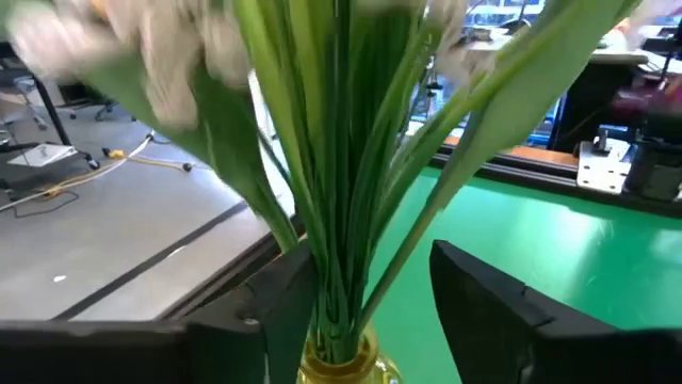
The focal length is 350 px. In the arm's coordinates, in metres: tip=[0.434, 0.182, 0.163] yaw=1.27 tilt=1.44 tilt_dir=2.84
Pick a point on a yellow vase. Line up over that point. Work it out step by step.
Yellow vase: pixel (370, 369)
Spot straight below the gripper: (376, 255)
Gap right in the picture: about -0.002 m
Gap up in the picture: about -0.008 m
Picture right, in the arm's axes = (cos(yaw), sin(yaw)) = (cos(1.27), sin(1.27)) = (0.296, 0.955)
Picture up, in the arm's axes = (-sin(yaw), cos(yaw)) = (-0.955, 0.296)
Move = gap right * picture right + gap up * picture up = -0.002 * (0.296, 0.955) + (-0.008) * (-0.955, 0.296) = (0.007, -0.004) m
Goal = tip + move = (0.434, 0.182) + (0.007, -0.004) = (0.441, 0.178) m
Length of the move = sqrt(0.007^2 + (-0.004)^2) = 0.008 m
Lined up to begin with (within 0.02 m)? 0.008 < 0.02, so yes
